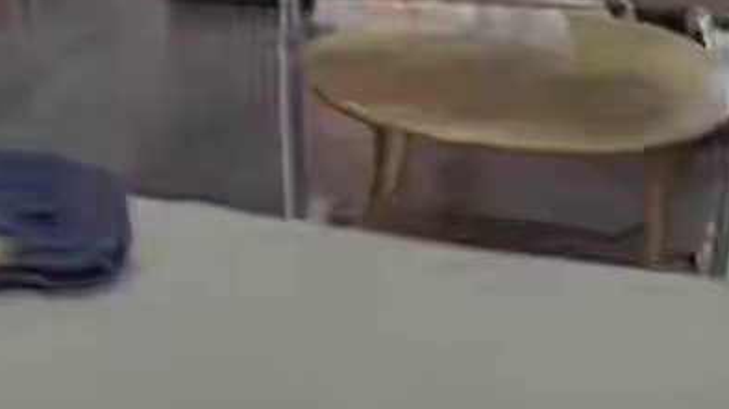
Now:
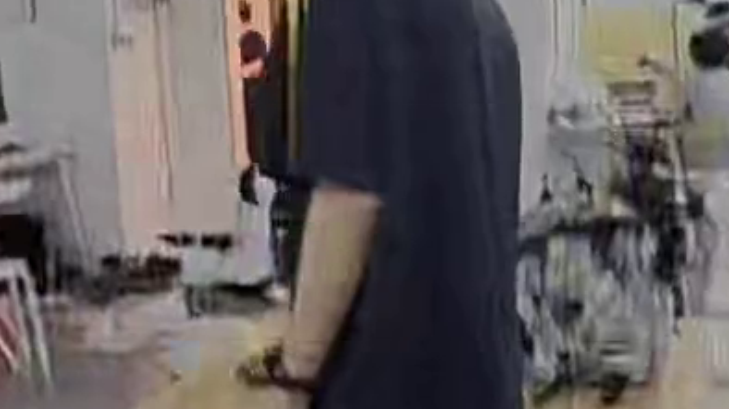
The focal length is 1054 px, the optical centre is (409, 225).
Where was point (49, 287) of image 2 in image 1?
out of view
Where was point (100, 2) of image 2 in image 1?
out of view
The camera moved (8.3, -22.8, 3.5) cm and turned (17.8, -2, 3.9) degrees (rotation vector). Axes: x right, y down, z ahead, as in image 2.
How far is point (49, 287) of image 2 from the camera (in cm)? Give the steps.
In image 1: out of view, so can't triangulate
Estimated depth ~ 539.6 cm
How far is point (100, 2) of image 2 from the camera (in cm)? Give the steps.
In image 1: out of view, so can't triangulate
Estimated depth ~ 572.8 cm
